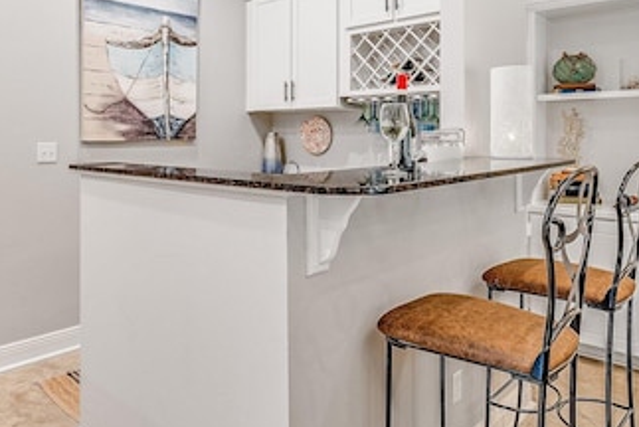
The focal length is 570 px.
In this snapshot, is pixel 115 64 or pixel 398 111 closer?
pixel 398 111

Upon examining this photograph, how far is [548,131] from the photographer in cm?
361

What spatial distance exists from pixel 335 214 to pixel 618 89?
8.52 ft

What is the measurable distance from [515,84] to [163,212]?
5.15 ft

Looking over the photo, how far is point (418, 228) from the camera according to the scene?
76.9 inches

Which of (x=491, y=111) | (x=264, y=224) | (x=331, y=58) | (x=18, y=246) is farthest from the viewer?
(x=331, y=58)

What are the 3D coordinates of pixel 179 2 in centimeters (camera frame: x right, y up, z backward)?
(-95, 142, -357)

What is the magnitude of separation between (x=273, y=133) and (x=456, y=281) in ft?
8.33

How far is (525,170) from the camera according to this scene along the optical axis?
6.54 ft

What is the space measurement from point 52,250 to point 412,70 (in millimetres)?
2379

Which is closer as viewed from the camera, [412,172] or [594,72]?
[412,172]

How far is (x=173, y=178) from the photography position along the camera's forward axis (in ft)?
5.07

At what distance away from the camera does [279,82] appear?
402 centimetres

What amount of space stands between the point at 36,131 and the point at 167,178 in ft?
5.93

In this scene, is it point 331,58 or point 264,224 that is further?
point 331,58

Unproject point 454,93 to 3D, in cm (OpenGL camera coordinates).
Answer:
(56, 52, -246)

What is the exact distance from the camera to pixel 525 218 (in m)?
2.81

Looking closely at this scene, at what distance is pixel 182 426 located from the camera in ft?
5.77

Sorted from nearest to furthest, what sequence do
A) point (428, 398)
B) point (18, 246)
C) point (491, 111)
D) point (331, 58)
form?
point (428, 398) → point (491, 111) → point (18, 246) → point (331, 58)

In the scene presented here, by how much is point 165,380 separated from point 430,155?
1309 millimetres

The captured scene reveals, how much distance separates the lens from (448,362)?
2187 mm

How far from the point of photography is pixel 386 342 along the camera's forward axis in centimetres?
177

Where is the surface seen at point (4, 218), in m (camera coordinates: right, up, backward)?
(-1.68, -0.03, -2.87)
